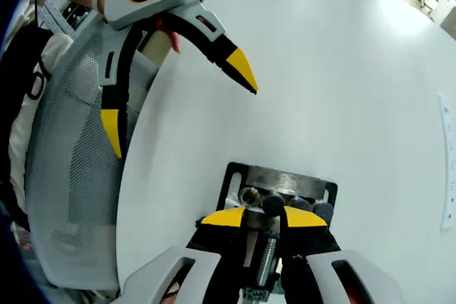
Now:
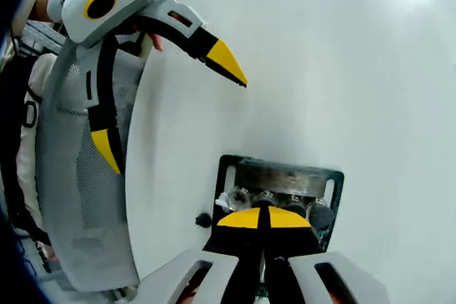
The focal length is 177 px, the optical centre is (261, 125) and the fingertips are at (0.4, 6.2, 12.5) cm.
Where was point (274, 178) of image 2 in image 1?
[281, 180]
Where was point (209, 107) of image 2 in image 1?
[218, 113]
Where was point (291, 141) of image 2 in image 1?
[292, 150]
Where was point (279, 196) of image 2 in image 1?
[285, 197]
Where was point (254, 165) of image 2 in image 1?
[262, 169]
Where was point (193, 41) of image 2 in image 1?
[215, 45]
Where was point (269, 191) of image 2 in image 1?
[276, 192]
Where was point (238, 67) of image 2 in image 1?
[252, 74]
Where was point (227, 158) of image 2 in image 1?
[234, 165]
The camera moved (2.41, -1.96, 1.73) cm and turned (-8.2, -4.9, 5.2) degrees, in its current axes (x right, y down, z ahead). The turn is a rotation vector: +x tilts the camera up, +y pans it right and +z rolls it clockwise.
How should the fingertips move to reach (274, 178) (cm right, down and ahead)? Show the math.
In image 1: (281, 180)
Lens distortion: small
Corrected for the turn = (281, 180) rotated by (8.2, 4.9, -5.2) degrees = (299, 151)
Parallax in y = 151 - 178 = -27 px
Pixels from centre = 151 - 125 = 26 px
Depth = (focal length * move down - pixels from centre * move ahead) / parallax = (177 * (-1.96) - 26 * 1.73) / (-27) = (-346.92 - 44.98) / (-27) = -391.9 / (-27) = 14.5 cm
Right of the camera ~ 1.1 cm
Down from the camera ~ 4.5 cm
From the fingertips = (right, down, depth) - fingertips = (1.1, 4.5, 14.5) - (0.4, 6.2, 12.5) = (0.7, -1.7, 2.0) cm
Between the fingers? no
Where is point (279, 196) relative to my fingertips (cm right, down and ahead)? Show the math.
In image 1: (285, 197)
Lens distortion: small
Corrected for the turn = (285, 197) rotated by (8.2, 4.9, -5.2) degrees = (304, 167)
Parallax in y = 167 - 196 = -29 px
Pixels from centre = 167 - 125 = 42 px
Depth = (focal length * move down - pixels from centre * move ahead) / parallax = (177 * (-1.96) - 42 * 1.73) / (-29) = (-346.92 - 72.66) / (-29) = -419.58 / (-29) = 14.5 cm
Right of the camera ~ 1.6 cm
Down from the camera ~ 6.3 cm
From the fingertips = (right, down, depth) - fingertips = (1.6, 6.3, 14.5) - (0.4, 6.2, 12.5) = (1.2, 0.1, 2.0) cm
Between the fingers? no
